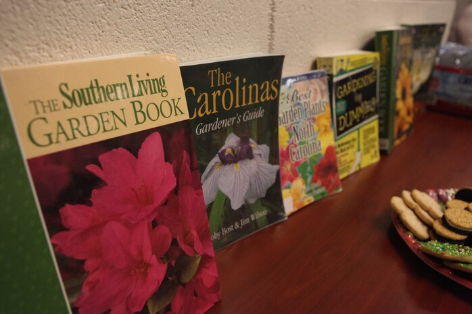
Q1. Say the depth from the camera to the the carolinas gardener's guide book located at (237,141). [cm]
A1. ~74.7 cm

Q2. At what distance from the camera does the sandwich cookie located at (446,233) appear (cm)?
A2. ~72.9 cm

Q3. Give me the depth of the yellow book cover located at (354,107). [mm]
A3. ~971 mm

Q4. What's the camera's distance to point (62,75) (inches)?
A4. ~21.8 in

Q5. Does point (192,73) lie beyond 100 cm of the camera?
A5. No

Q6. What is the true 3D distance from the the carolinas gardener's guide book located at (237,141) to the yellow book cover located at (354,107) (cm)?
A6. ~32.3 cm

